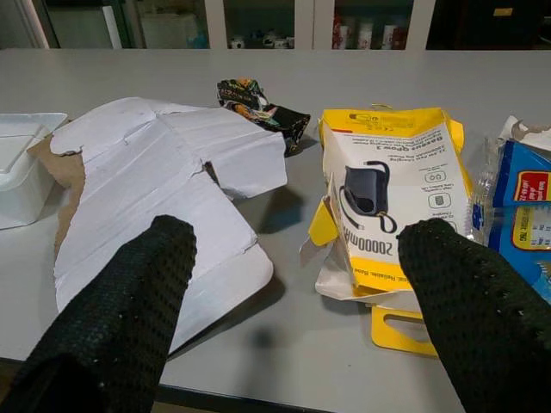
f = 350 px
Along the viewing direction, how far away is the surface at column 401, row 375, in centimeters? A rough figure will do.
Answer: ~15cm.
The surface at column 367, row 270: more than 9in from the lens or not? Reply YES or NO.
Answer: NO.
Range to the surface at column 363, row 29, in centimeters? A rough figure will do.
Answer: ~106cm.
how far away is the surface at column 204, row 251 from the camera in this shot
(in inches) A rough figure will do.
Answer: ~7in.
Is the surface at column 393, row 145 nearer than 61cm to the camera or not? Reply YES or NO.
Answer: YES.
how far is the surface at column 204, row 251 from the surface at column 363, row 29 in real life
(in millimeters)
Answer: ~1098mm.
